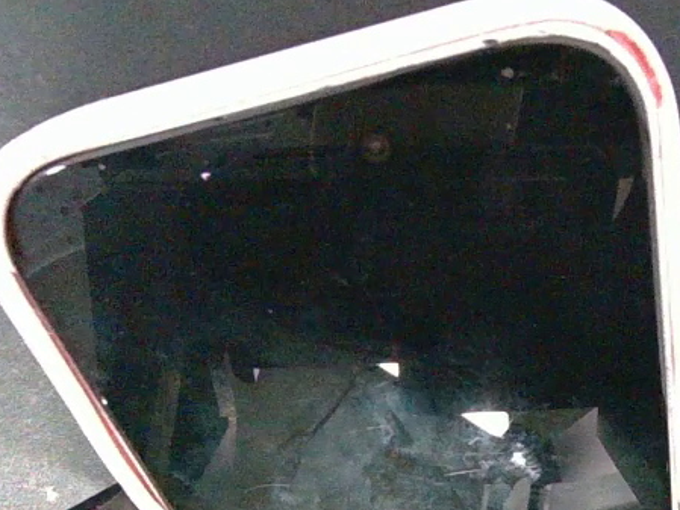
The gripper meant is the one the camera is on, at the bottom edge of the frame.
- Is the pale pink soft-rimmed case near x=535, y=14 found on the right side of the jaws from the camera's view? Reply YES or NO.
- YES.
